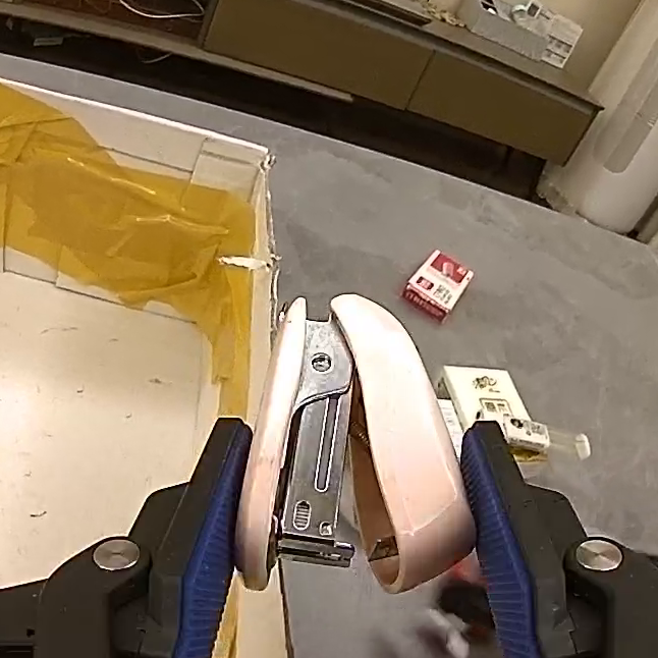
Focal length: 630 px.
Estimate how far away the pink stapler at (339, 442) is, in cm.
10.7
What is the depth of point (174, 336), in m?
0.325
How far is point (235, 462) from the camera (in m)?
0.099
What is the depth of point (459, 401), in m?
0.348
